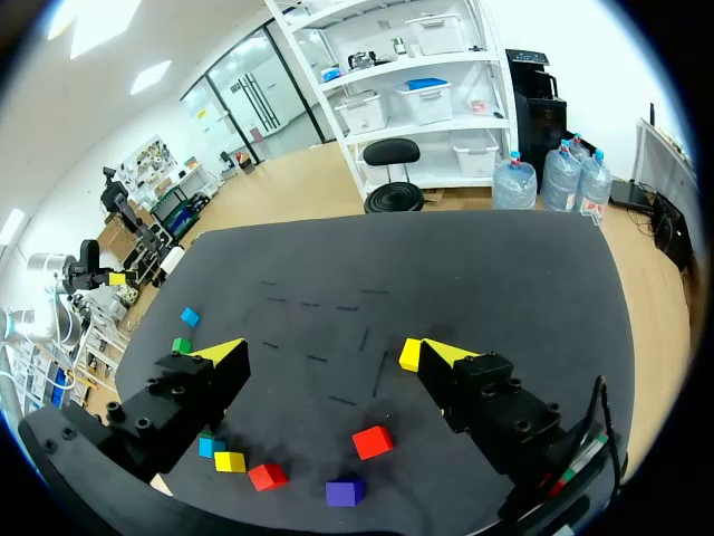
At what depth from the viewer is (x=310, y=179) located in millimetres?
2727

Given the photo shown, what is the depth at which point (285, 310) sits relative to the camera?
38.3 cm

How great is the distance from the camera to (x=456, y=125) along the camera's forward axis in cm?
107.6

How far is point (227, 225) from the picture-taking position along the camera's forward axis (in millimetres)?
2861

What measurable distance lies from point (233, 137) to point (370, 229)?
15.404 ft

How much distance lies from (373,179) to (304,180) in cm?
140.0

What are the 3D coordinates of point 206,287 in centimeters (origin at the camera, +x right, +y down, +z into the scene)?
(-34.9, 7.0, 53.7)

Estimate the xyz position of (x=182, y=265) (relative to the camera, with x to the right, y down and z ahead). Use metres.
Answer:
(-0.575, 0.017, 0.711)

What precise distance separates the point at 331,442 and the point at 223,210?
3782 millimetres

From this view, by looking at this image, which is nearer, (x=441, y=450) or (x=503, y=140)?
(x=441, y=450)

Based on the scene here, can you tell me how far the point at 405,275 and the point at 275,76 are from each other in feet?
13.29

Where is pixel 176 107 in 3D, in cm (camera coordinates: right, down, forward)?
(-347.2, -321.6, 324.1)

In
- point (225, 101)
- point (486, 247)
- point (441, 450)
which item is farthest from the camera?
point (225, 101)

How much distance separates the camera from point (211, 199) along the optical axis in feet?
13.89

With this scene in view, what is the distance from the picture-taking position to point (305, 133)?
11.703 ft

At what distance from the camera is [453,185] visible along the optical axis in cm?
141.2

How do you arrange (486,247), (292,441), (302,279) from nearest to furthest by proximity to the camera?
(292,441)
(486,247)
(302,279)

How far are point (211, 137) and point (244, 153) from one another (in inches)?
36.78

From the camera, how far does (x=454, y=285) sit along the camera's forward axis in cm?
29.4

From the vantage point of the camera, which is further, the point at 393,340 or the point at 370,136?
the point at 370,136

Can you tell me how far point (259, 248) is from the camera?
553 millimetres

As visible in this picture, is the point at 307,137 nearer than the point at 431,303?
No

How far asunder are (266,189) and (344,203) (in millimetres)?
1629
